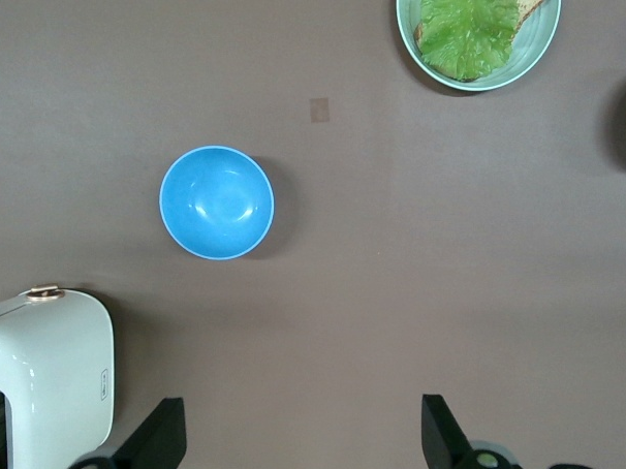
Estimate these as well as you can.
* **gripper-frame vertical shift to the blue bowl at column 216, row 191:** Up by 0.109 m.
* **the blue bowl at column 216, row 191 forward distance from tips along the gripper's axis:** 0.365 m.
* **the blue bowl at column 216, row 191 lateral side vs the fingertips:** Left.
